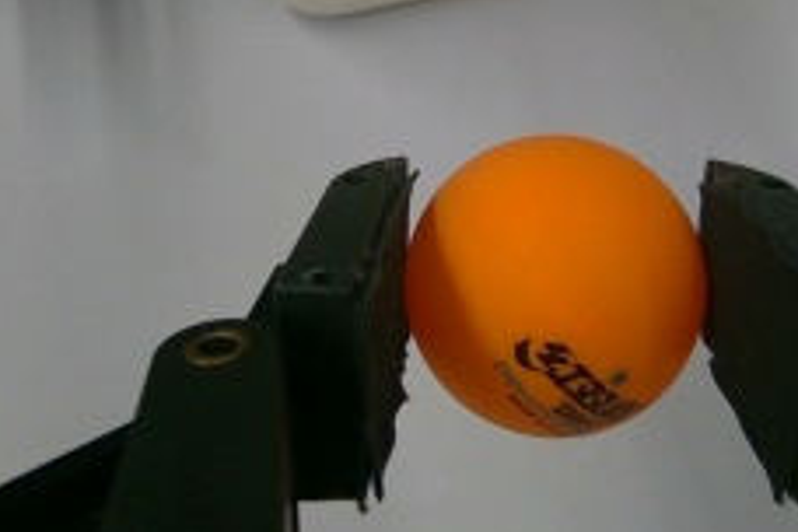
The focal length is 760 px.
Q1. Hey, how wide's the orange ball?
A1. about 36 millimeters

